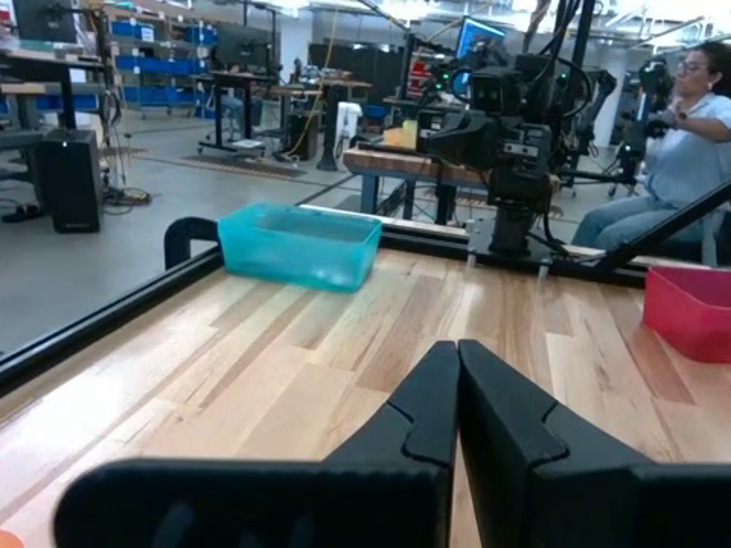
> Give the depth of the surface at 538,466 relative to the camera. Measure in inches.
2.2
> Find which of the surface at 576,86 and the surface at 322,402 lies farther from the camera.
surface at 576,86
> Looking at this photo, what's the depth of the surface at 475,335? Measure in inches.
20.6
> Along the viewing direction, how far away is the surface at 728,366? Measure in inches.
19.3
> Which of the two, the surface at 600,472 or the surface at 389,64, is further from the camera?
surface at 389,64
